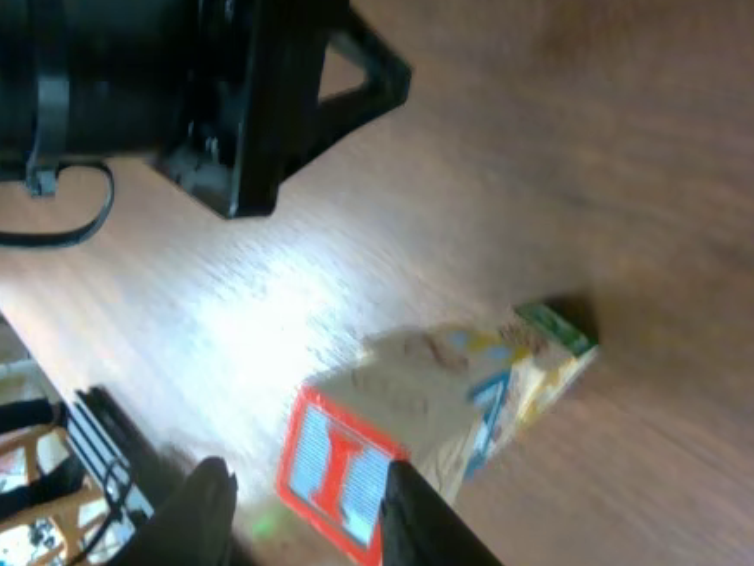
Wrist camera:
(1) aligned with the green-edged block at (554, 333) within 4.5 centimeters?
Solution: No
(2) Along the tool's pointing axis, how far past the tip is the green-edged block at (554, 333)? In cm, please. Leave out the unit.
Solution: 11.2
